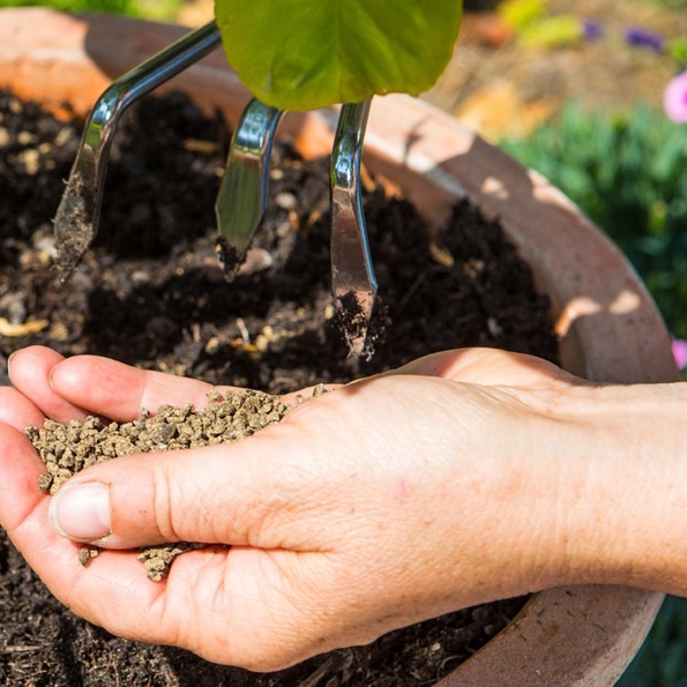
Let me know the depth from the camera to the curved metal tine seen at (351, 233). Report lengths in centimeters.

52.9 cm

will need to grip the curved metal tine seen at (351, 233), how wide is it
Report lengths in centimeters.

1.0 cm

